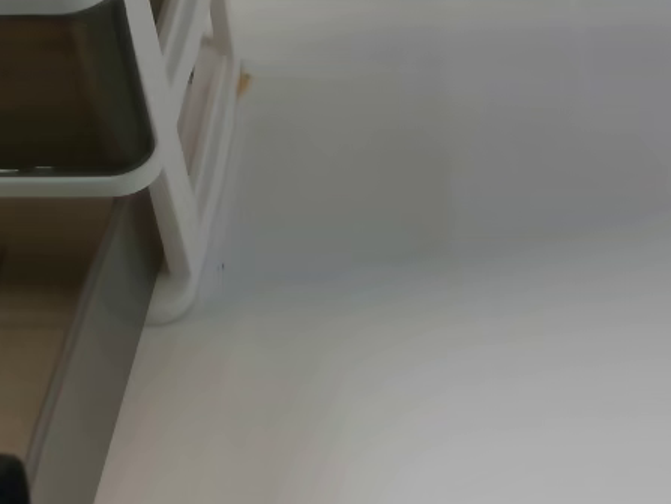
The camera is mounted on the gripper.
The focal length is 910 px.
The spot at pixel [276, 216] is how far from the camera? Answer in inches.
20.1 in
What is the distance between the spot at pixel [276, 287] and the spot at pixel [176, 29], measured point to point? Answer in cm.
13.8 cm
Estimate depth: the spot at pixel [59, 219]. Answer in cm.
49.9 cm
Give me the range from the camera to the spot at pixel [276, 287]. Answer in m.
0.478 m
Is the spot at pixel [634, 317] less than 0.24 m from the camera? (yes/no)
No
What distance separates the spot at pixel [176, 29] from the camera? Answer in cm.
44.2 cm
